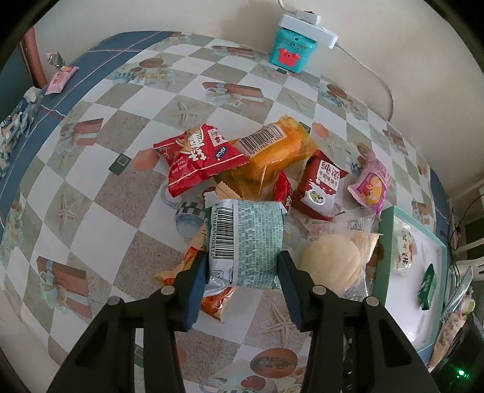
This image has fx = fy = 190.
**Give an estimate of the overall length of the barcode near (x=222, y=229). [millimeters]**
It's 33 millimeters long.

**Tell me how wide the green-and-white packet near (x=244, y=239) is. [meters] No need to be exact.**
I'd put it at 0.05 meters.

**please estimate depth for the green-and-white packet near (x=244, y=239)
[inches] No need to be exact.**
About 5 inches.

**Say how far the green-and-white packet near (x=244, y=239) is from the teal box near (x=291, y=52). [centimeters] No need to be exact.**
Straight line: 37 centimeters.

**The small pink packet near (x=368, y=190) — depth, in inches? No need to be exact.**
I'd say 8 inches.

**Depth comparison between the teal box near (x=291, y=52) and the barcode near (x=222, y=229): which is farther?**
That would be the teal box.

